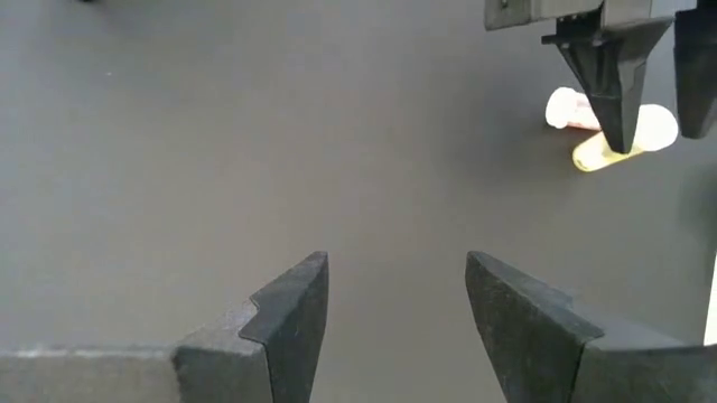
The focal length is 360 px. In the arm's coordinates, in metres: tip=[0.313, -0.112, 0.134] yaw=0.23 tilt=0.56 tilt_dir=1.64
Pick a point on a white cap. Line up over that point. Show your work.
White cap: at (561, 106)
Spot straight below the gripper: (356, 275)
Gap right in the image ~ 0.146 m
Gap up in the image ~ 0.118 m
Image right, in the arm's axes = (cos(yaw), sin(yaw)) = (cos(0.23), sin(0.23)) = (0.974, 0.228)
Image up, in the arm's axes = (-sin(yaw), cos(yaw)) = (-0.228, 0.974)
Move = gap right * image right + gap up * image up = 0.146 * (0.974, 0.228) + 0.118 * (-0.228, 0.974) = (0.115, 0.148) m
Goal = tip + move = (0.313, -0.112) + (0.115, 0.148) = (0.428, 0.036) m
Length of the move = sqrt(0.115**2 + 0.148**2) = 0.187 m
Lined up already (within 0.02 m)? 0.187 >= 0.02, so no
